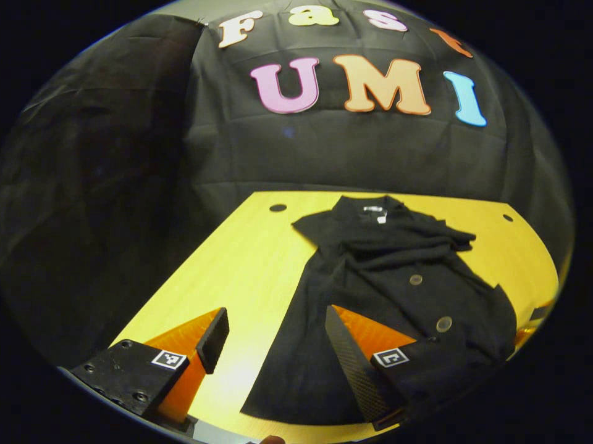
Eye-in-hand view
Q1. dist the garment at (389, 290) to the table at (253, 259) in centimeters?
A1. 24.6

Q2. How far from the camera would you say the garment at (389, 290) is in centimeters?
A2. 23.8

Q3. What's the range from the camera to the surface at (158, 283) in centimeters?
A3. 58.5

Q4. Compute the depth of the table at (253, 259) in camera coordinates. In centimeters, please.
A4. 35.7

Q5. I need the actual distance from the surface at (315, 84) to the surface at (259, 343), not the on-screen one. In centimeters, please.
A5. 88.5

